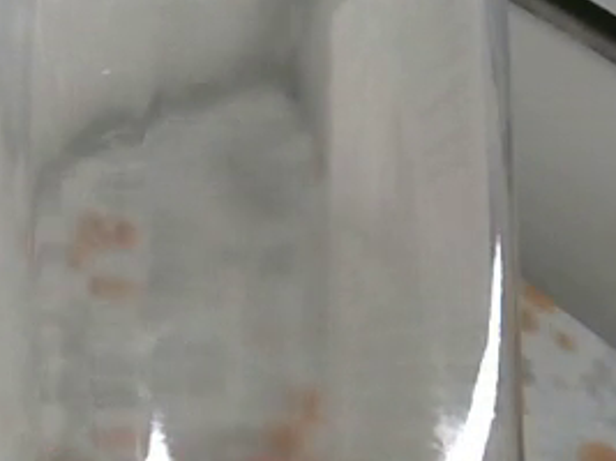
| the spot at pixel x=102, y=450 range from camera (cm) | 7 |
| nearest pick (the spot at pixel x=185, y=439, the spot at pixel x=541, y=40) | spot at pixel x=185, y=439 |
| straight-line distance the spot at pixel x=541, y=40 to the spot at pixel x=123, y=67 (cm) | 81 |
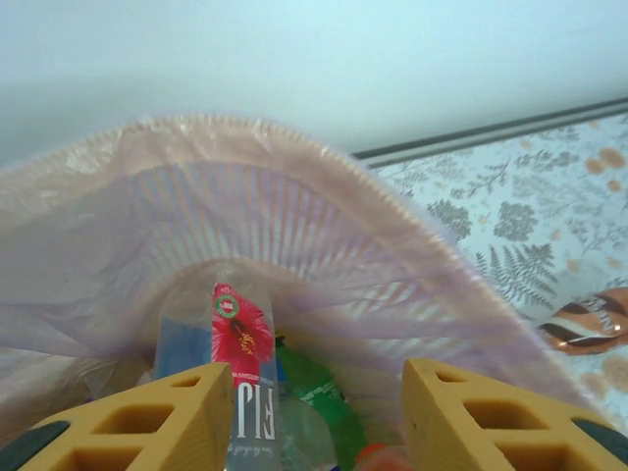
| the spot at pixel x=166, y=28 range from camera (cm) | 33 |
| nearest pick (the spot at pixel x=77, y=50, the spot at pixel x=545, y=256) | spot at pixel x=77, y=50 |
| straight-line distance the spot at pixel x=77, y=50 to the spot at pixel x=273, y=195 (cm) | 27 |
